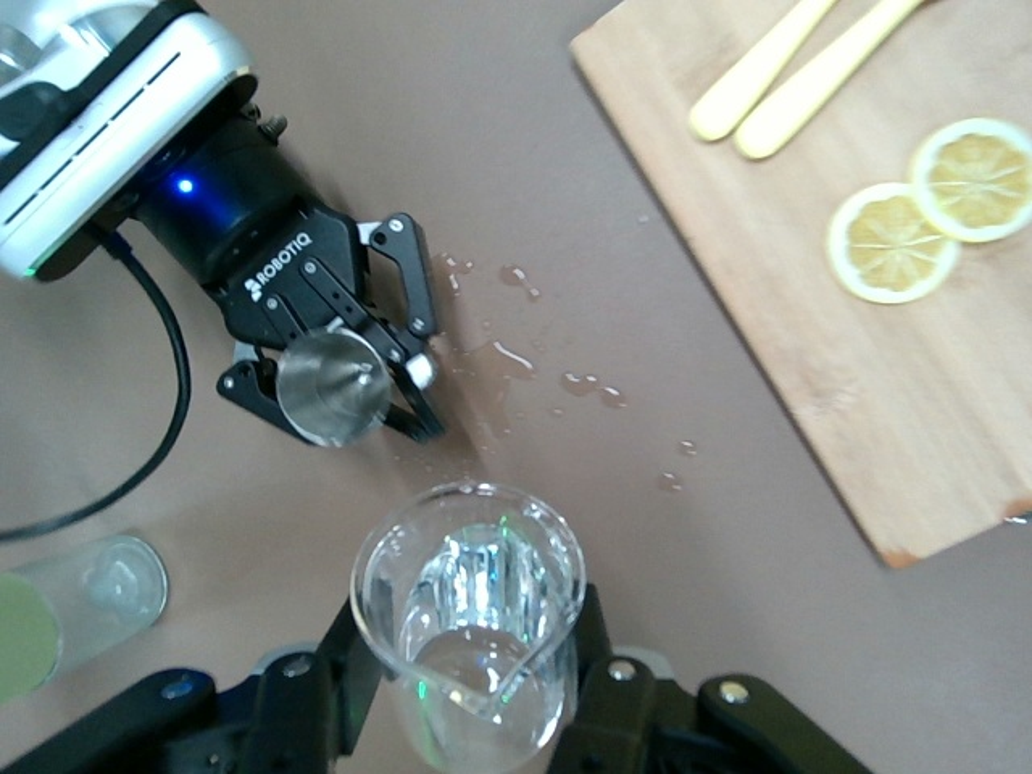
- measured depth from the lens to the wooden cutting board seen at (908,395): 31.2 cm
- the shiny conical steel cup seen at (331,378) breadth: 4.3 cm
